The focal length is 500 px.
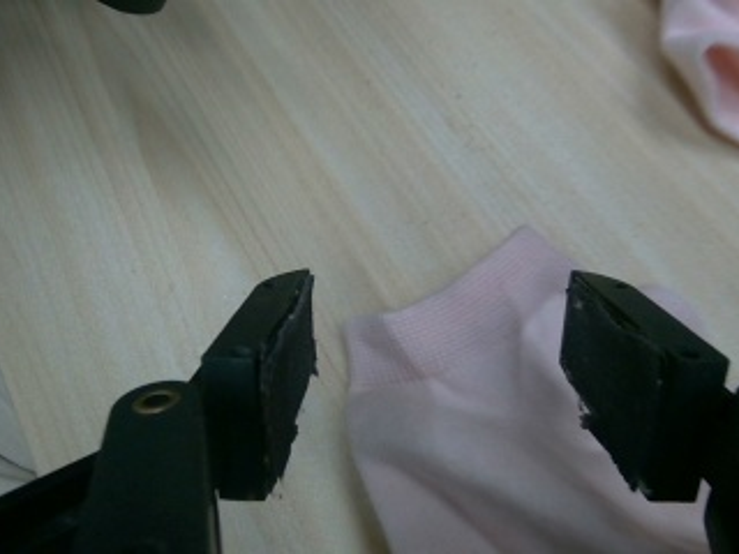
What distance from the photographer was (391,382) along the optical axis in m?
0.132

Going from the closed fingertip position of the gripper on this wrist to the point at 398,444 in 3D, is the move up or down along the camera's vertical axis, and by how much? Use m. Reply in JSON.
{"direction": "down", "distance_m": 0.036}

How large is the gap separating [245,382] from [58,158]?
0.445 ft

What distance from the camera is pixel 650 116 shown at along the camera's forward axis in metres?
0.145

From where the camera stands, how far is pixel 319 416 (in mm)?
131

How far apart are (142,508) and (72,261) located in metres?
0.124

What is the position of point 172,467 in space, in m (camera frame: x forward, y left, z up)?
(0.056, 0.021, -0.021)

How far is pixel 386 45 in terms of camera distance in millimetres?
163

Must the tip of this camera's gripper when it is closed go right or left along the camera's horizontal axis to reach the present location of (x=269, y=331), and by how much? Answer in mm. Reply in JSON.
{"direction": "left", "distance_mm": 30}

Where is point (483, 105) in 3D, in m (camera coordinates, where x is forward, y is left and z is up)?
(0.153, -0.035, 0.053)

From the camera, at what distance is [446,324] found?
0.440ft

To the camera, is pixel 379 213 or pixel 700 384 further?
pixel 379 213

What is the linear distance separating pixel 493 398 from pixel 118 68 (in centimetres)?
16.0

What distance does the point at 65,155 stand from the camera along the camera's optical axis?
16.4 centimetres

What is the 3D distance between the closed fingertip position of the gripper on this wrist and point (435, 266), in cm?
2.9

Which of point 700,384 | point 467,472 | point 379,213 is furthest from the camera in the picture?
point 379,213

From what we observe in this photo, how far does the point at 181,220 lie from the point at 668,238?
14.0 cm

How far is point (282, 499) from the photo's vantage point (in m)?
0.126

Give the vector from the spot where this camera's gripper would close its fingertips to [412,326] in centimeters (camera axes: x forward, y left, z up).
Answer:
(2.3, 0.3, -0.7)

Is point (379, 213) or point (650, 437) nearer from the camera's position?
point (650, 437)

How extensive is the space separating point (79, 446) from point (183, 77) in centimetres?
11.6

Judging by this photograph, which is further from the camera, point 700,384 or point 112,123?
point 112,123

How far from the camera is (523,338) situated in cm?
13.1

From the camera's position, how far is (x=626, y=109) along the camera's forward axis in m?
0.147

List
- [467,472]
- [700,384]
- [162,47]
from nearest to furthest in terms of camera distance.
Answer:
[700,384] → [467,472] → [162,47]

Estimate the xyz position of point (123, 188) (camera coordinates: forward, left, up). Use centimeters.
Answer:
(15.8, 7.5, 2.7)

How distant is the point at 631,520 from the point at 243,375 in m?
0.102
